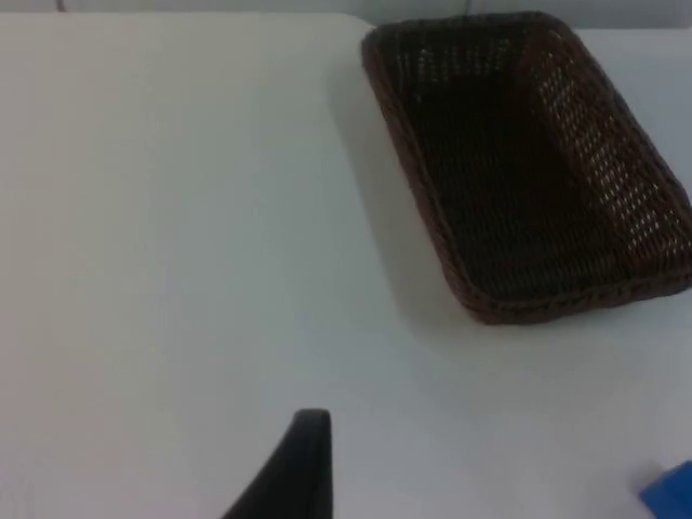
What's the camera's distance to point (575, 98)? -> around 565 millimeters
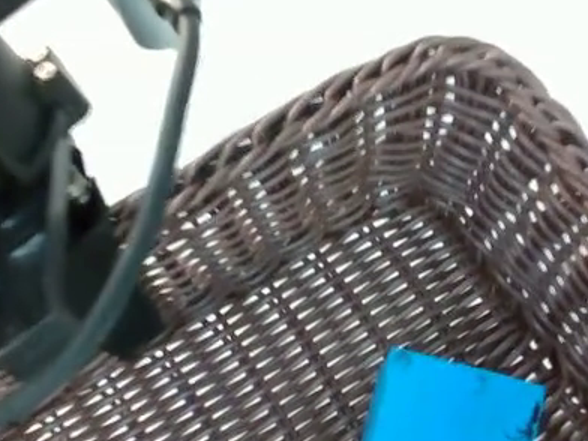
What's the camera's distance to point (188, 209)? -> around 336 millimeters
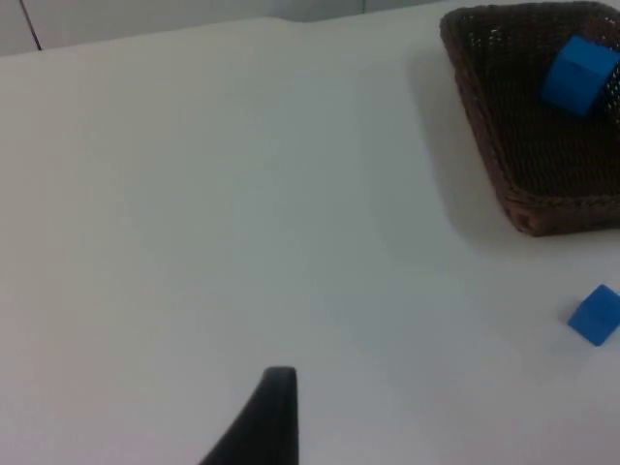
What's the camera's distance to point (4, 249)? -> around 499 millimeters
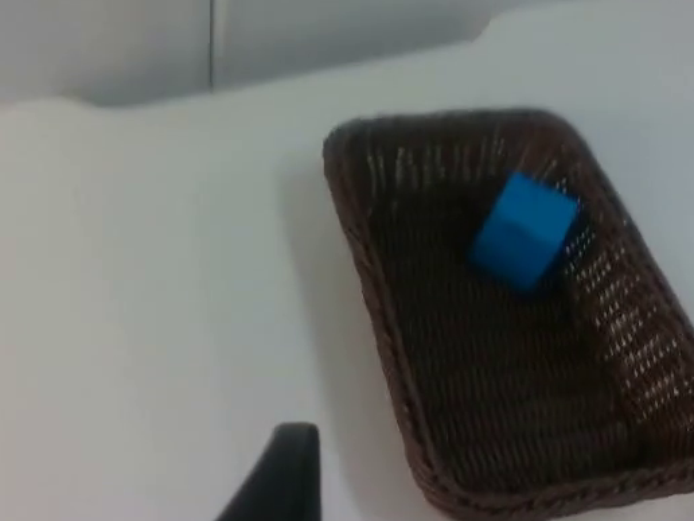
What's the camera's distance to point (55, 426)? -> around 475 millimeters
